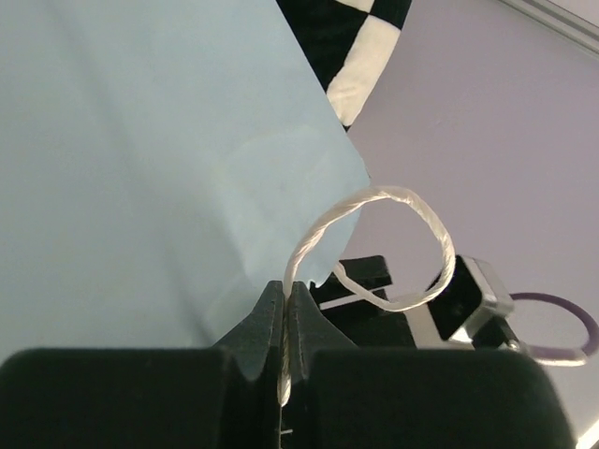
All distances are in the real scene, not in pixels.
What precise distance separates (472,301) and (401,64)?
706mm

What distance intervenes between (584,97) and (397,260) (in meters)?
0.47

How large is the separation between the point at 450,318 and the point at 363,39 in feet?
1.32

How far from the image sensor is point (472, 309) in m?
0.22

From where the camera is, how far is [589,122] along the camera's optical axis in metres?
0.77

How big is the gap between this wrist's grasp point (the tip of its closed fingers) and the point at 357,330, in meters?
0.11

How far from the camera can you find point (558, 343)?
0.84 metres

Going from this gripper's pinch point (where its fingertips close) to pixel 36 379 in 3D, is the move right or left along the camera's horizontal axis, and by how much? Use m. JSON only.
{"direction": "left", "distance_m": 0.017}

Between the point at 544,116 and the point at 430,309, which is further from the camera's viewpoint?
the point at 544,116

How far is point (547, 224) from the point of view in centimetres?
81.0

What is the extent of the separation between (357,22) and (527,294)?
0.66 meters

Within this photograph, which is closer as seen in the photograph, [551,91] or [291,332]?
[291,332]

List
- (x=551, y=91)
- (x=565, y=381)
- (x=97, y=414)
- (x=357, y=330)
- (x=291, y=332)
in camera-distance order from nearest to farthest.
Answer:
(x=97, y=414), (x=291, y=332), (x=357, y=330), (x=551, y=91), (x=565, y=381)

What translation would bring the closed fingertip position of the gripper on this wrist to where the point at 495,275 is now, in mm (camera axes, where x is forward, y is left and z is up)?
(94, -123, -10)

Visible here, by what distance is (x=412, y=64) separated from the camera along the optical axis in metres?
0.81

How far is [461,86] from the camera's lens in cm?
80.3

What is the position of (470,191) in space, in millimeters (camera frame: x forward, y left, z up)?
(831, -351, 68)

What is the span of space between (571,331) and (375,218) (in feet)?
1.53

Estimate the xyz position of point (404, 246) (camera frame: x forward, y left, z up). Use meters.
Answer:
(0.878, -0.229, -0.048)

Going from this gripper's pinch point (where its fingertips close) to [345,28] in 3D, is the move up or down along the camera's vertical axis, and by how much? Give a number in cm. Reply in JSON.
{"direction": "up", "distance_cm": 25.9}

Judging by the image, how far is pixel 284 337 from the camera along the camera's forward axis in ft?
0.31

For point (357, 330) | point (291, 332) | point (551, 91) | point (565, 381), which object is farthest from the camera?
point (565, 381)

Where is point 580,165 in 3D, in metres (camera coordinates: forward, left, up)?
(0.783, -0.546, 0.116)

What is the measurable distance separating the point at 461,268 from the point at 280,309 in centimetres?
16.7

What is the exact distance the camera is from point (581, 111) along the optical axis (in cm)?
76.9

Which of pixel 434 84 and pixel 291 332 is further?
pixel 434 84

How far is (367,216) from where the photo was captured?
2.908 ft
